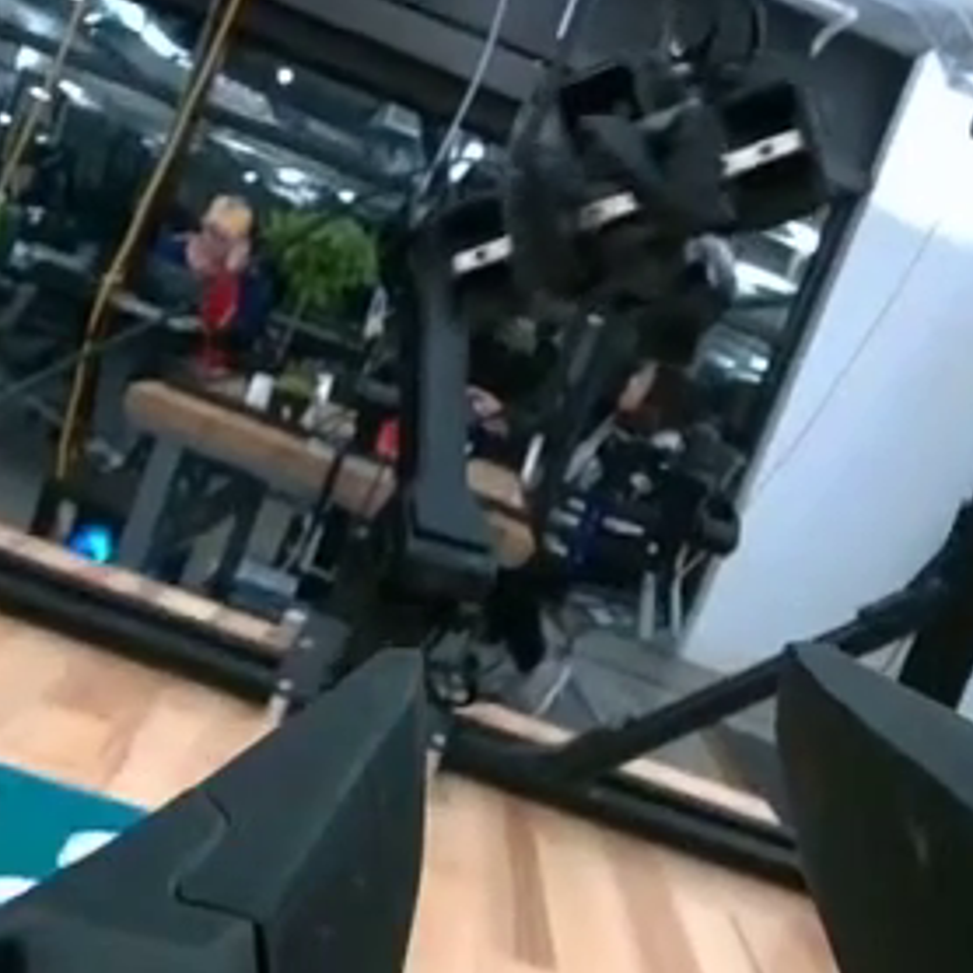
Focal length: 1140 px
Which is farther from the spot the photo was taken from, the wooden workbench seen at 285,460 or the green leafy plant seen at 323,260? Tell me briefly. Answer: Looks like the green leafy plant.
